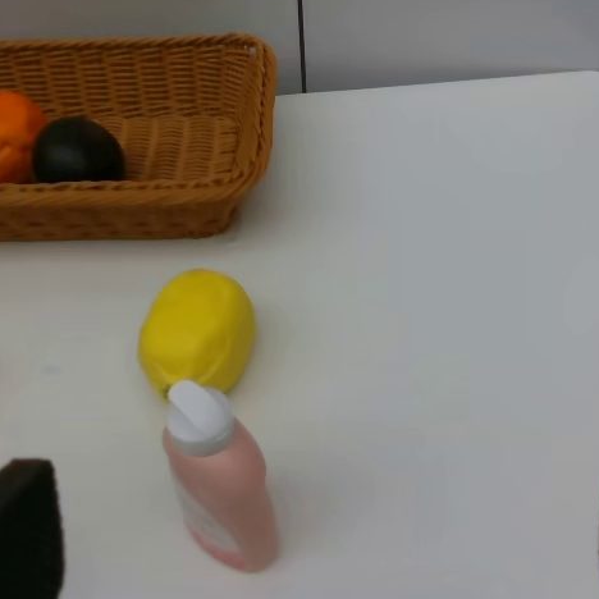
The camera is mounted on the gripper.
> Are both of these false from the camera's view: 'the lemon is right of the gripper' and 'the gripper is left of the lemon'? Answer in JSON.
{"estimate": "yes"}
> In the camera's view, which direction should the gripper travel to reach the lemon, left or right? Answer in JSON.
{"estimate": "left"}
